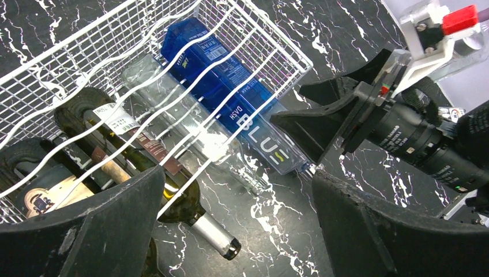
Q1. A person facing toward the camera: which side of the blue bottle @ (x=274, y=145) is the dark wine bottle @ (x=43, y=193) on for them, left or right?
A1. Right.

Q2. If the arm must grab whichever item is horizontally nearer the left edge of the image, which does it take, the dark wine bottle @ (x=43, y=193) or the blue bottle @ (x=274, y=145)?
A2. The dark wine bottle.

